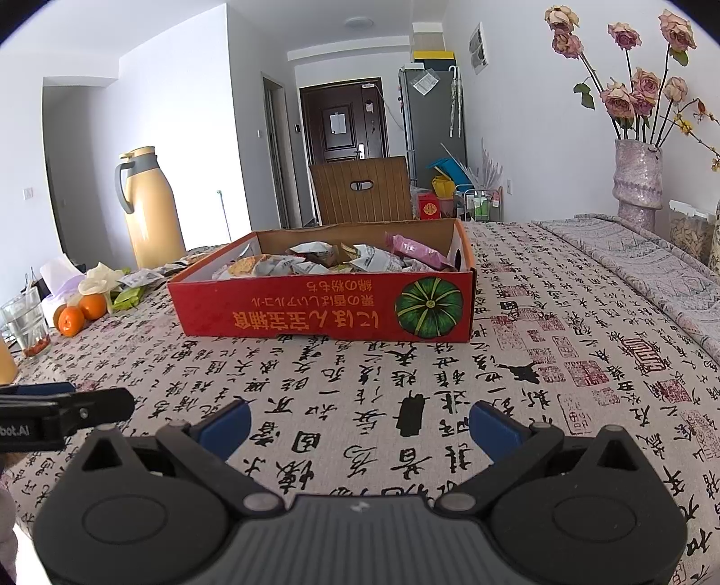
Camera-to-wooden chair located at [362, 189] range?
about 125.6cm

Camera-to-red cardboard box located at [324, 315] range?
about 31.2cm

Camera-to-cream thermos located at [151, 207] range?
about 64.7cm

